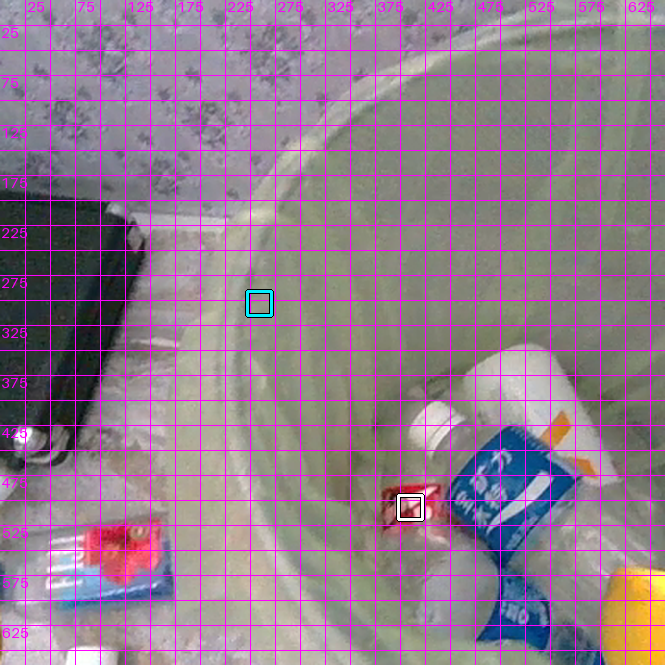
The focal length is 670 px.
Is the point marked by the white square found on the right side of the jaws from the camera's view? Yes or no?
Yes.
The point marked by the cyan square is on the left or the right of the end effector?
Left.
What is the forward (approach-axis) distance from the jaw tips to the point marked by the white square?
25.5cm.
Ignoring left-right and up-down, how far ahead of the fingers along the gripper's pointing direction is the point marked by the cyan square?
13.5cm.
